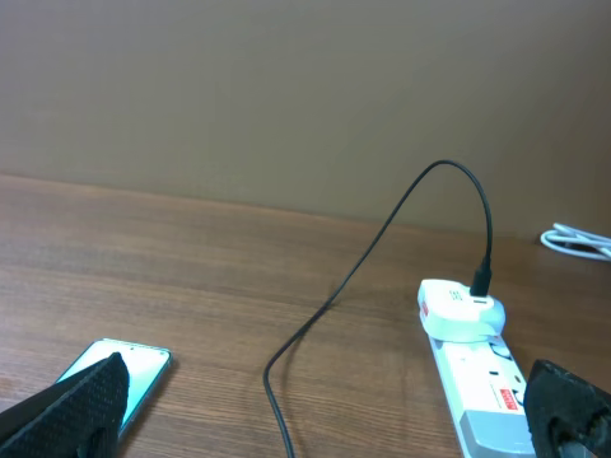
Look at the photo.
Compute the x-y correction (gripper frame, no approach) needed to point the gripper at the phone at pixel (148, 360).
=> 0.142 metres to the left; 0.158 metres down
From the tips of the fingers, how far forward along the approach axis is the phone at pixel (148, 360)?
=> 0.178 metres
